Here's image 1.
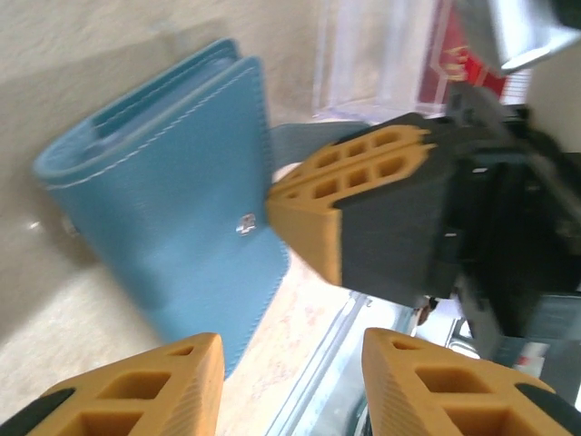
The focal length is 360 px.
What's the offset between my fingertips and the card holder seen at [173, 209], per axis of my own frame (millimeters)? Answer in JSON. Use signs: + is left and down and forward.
{"left_mm": 33, "down_mm": -30, "forward_mm": 20}
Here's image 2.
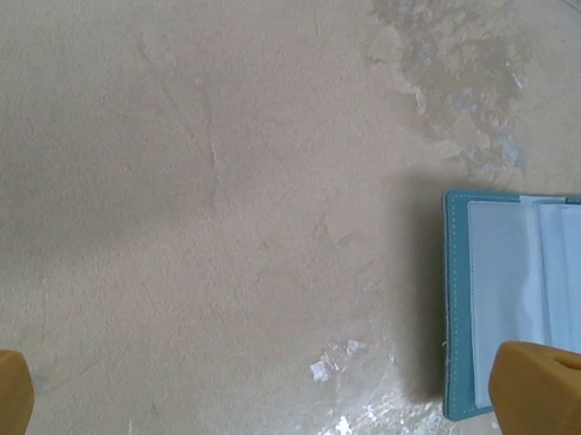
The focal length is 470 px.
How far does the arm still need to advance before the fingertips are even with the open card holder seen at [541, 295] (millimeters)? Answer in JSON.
{"answer_mm": 125}
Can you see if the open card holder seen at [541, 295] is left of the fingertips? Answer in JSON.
{"answer": false}
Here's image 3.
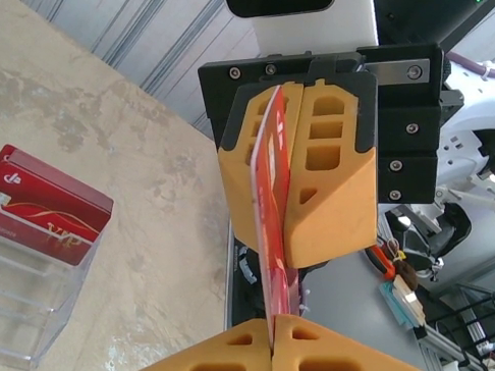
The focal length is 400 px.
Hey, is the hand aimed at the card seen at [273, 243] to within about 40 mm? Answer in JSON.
{"answer": true}
